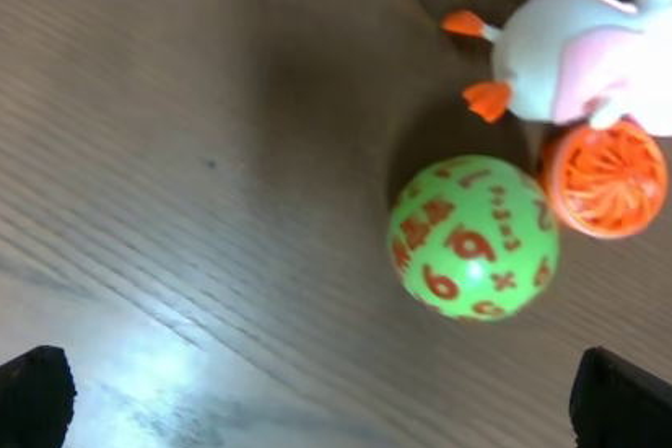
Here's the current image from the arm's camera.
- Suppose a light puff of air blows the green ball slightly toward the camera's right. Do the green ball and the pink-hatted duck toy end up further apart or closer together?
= closer together
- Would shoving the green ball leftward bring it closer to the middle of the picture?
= yes
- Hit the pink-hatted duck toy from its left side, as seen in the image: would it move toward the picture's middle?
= no
